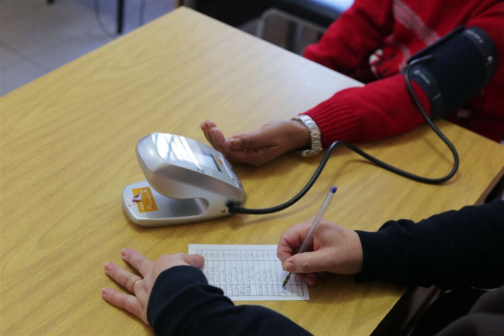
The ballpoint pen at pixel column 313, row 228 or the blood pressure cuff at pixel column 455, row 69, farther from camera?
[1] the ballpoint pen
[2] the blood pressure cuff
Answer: [2]
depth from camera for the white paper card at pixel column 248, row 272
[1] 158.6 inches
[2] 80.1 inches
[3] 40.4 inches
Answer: [3]
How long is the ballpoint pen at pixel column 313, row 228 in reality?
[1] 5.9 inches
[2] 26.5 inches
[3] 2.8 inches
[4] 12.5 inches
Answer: [1]
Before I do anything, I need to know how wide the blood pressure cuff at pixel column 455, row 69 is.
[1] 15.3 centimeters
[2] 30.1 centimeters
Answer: [1]
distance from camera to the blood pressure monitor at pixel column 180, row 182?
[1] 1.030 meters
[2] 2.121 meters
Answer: [1]
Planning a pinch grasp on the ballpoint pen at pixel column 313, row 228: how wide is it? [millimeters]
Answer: 8 millimeters
